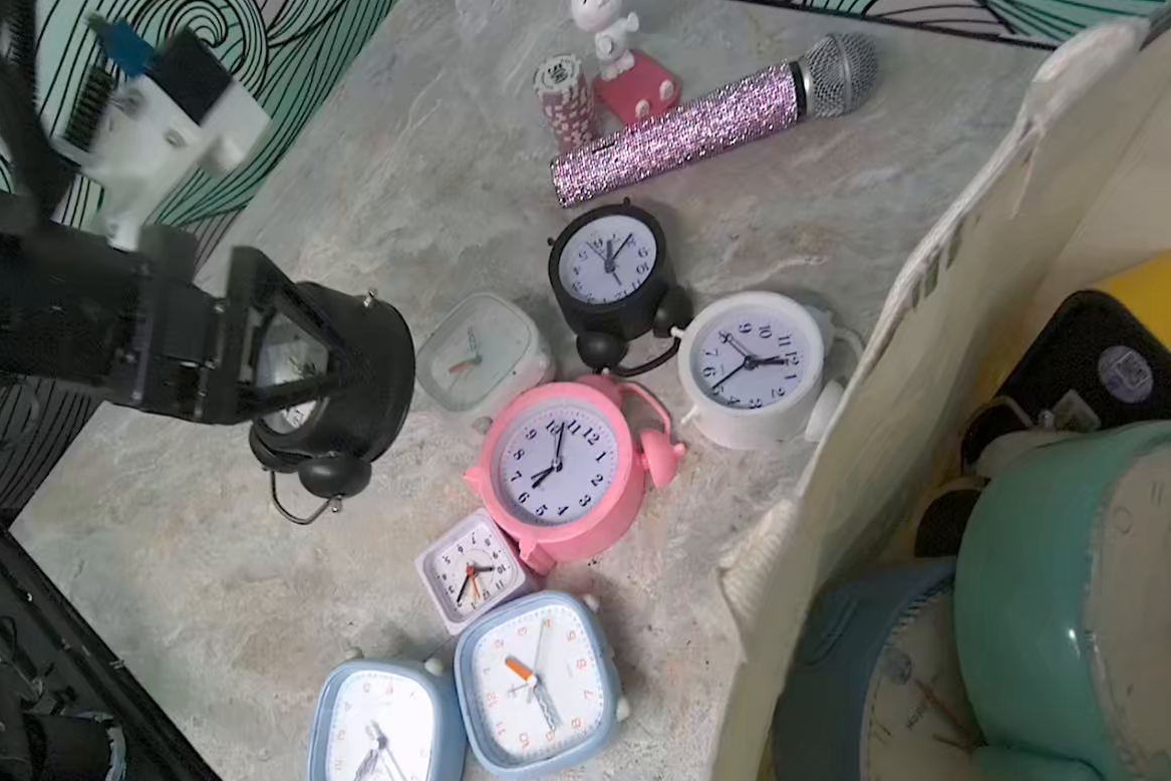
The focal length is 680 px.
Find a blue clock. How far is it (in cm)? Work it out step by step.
Location: (389, 744)
Endpoints: (311, 739), (463, 760)
Size in pixels = sqrt((463 - 311)^2 + (760 - 739)^2) = 153 px
Actual size ≈ 9.9 cm
Distance = focal length * actual size / size in pixels = 680 * 9.9 / 153 = 44.0 cm
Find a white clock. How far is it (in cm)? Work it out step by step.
Location: (764, 397)
Endpoints: (745, 448), (774, 293)
Size in pixels = sqrt((774 - 745)^2 + (448 - 293)^2) = 158 px
Actual size ≈ 9.3 cm
Distance = focal length * actual size / size in pixels = 680 * 9.3 / 158 = 40.0 cm
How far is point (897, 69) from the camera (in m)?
0.51
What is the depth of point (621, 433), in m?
0.43
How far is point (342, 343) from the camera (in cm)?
32.6
